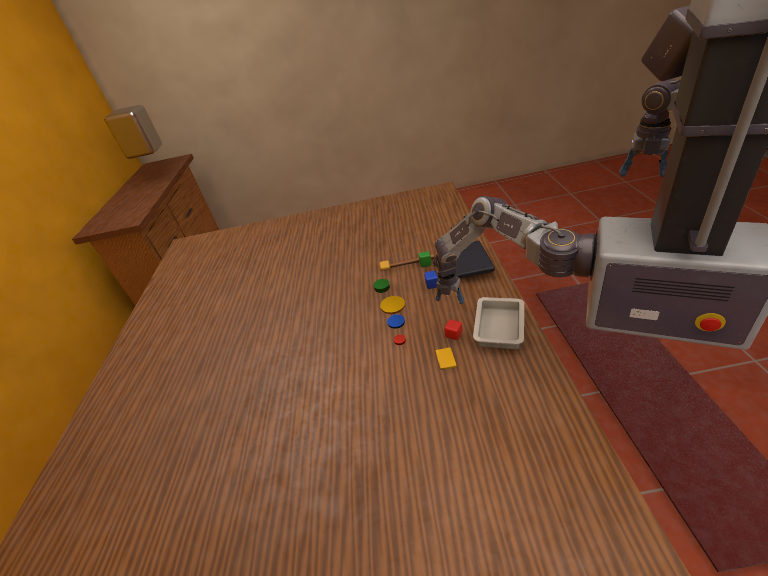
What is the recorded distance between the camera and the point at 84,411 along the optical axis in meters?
1.495

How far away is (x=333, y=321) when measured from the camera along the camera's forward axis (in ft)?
5.408

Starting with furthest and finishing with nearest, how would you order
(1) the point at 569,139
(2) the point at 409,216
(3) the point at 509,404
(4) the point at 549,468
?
(1) the point at 569,139 → (2) the point at 409,216 → (3) the point at 509,404 → (4) the point at 549,468

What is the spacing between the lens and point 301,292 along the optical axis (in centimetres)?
183.7

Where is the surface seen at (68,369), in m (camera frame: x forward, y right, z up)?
(2.394, -1.830, -0.473)

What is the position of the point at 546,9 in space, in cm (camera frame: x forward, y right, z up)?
(326.4, 128.6, 220.4)

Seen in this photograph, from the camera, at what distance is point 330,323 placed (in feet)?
5.388

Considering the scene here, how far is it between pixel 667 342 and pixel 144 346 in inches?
102.96

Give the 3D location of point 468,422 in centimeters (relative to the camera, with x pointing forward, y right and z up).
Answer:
(120.2, 24.6, -39.2)

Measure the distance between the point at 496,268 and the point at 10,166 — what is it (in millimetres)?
2664

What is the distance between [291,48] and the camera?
10.602ft

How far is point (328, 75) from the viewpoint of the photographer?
3.375m

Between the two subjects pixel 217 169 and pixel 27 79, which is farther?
pixel 217 169

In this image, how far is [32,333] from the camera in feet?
7.241

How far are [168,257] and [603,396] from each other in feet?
7.945

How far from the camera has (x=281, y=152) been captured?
370.8 cm

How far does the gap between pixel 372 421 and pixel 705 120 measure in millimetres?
1055

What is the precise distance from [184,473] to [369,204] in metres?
1.640

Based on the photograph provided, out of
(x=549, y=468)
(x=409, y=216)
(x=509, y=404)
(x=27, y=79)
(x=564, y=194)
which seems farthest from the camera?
(x=564, y=194)

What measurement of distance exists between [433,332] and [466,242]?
401mm

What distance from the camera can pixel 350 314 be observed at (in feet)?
5.460

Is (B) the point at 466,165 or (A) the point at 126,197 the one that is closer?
(A) the point at 126,197

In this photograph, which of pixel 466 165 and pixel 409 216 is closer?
pixel 409 216
